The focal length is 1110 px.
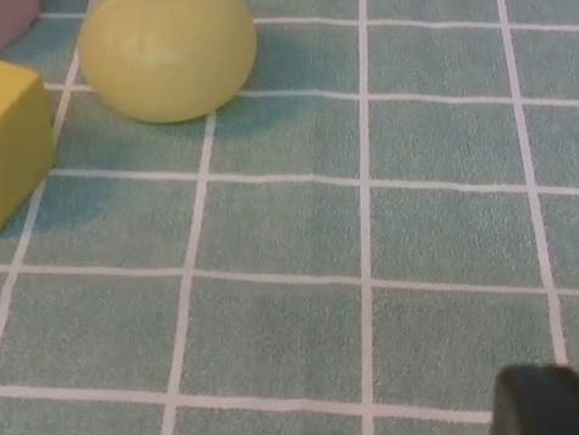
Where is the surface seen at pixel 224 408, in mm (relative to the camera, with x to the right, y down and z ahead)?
(-16, 47, 273)

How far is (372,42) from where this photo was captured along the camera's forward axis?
372 mm

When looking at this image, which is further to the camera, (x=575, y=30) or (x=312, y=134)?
(x=575, y=30)

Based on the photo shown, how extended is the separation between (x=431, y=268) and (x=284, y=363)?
51mm

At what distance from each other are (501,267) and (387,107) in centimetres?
7.1

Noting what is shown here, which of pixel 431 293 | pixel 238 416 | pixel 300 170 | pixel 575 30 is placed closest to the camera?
pixel 238 416

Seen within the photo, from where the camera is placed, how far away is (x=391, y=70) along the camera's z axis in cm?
36.3

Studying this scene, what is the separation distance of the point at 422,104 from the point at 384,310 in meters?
0.085

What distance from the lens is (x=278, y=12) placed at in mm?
384

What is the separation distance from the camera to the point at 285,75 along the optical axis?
0.361m

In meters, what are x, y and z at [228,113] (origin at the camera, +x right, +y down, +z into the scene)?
(-0.019, -0.033, 0.348)

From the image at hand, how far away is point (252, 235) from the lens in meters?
0.312

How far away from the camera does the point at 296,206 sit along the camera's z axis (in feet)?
1.049

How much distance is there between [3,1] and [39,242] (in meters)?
0.095

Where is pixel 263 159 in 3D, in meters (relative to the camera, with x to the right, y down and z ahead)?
(-0.008, -0.017, 0.333)

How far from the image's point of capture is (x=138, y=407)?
0.272 meters

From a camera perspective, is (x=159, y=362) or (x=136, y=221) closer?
(x=159, y=362)

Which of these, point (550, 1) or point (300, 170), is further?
point (550, 1)

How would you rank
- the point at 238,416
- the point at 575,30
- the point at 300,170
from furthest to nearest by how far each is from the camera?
1. the point at 575,30
2. the point at 300,170
3. the point at 238,416

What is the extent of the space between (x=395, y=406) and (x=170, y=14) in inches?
5.16

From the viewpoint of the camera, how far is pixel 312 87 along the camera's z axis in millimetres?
357

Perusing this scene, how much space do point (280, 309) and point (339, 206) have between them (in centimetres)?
4.1

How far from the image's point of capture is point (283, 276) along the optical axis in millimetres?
302
